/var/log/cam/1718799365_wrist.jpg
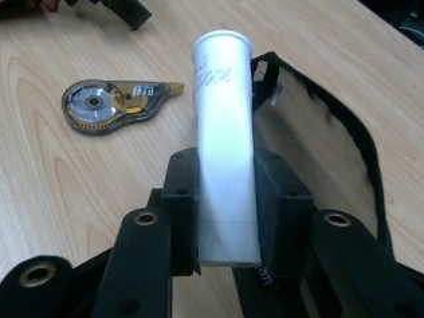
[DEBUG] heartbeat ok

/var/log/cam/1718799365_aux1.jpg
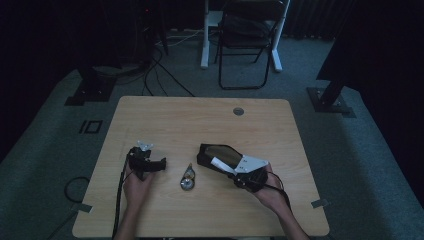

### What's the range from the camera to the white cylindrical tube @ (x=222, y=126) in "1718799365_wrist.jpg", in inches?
4.4

